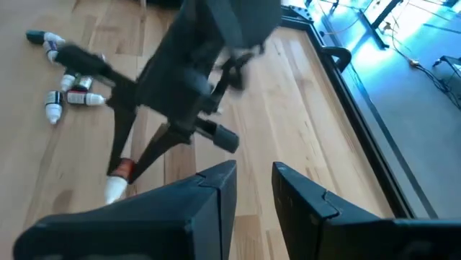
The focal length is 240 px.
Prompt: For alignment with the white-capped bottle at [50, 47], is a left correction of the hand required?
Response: yes

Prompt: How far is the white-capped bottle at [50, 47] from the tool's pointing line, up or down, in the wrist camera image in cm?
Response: up 4.9 cm

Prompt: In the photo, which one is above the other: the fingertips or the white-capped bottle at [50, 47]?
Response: the white-capped bottle at [50, 47]

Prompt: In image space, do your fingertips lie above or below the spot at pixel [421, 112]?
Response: below

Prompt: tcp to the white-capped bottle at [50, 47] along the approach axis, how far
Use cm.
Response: 28.0 cm

